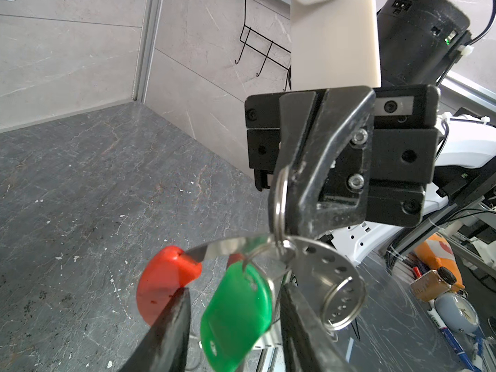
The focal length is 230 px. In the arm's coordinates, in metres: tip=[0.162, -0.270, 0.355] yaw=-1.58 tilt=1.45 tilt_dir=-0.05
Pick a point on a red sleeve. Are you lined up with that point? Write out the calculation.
Red sleeve: at (163, 290)
Where the gripper would land if it went straight down: (234, 302)
Gap right in the image ≈ -0.029 m
Gap up in the image ≈ 0.002 m
Image right, in the arm's axes = (cos(yaw), sin(yaw)) = (cos(-1.58), sin(-1.58)) = (-0.009, -1.000)
Image up, in the arm's axes = (-sin(yaw), cos(yaw)) = (1.000, -0.009)
Move = gap right × image right + gap up × image up = -0.029 × (-0.009, -1.000) + 0.002 × (1.000, -0.009) = (0.002, 0.029) m
Goal = tip + move = (0.162, -0.270) + (0.002, 0.029) = (0.164, -0.241) m
Distance to move = √(0.002² + 0.029²) = 0.029 m
Lined up (within 0.02 m)? 0.029 ≥ 0.02, so no
